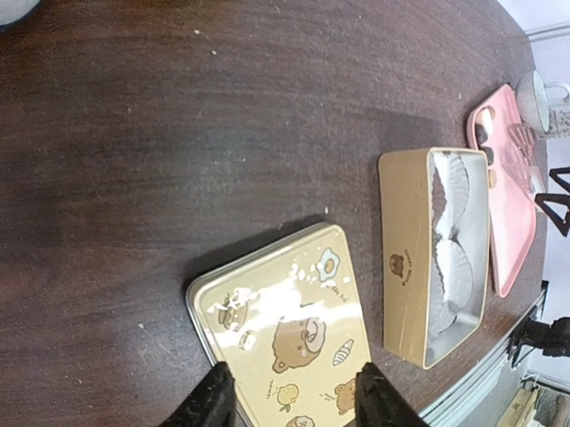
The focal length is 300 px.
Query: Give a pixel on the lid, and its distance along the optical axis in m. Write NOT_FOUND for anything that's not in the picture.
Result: (285, 328), 0.192 m
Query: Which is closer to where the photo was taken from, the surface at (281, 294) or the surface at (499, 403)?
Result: surface at (281, 294)
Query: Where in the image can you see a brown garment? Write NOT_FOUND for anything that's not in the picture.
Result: NOT_FOUND
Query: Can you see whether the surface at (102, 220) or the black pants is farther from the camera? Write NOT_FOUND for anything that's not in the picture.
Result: NOT_FOUND
